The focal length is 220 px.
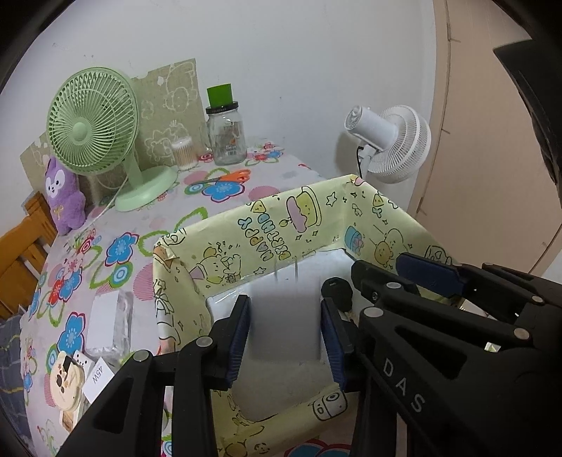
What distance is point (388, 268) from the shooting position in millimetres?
186

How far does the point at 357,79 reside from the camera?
0.564 m

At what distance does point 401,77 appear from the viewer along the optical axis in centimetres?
59.3

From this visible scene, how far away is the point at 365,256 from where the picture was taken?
212 millimetres

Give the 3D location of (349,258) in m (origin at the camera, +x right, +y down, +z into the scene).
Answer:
(0.077, 0.015, 0.244)

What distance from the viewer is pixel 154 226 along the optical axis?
32.6cm

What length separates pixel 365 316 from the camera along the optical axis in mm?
68

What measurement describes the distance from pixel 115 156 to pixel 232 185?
0.794 feet

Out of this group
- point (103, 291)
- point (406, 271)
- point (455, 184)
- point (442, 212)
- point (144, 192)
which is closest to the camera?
point (406, 271)

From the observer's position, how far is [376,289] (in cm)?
10.3

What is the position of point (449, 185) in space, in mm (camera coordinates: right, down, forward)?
(849, -307, 839)

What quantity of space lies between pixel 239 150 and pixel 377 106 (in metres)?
0.623

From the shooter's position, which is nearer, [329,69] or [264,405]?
[264,405]

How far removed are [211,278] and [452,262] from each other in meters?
0.202

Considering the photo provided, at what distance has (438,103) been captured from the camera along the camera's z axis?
26.47 inches

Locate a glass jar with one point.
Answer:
[226,136]

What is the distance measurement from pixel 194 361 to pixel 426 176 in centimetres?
128.2

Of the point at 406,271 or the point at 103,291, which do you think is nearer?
the point at 406,271
